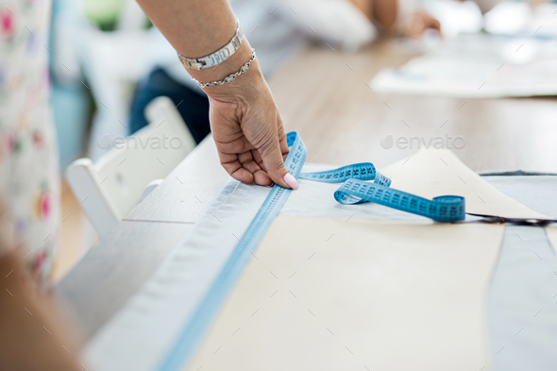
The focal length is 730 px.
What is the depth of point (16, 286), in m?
0.40
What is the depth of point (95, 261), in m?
0.61
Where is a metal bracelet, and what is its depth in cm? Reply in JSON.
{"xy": [228, 76], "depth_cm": 70.6}
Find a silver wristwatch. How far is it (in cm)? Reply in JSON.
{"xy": [215, 55], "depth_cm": 68.7}
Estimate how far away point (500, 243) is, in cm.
62.3
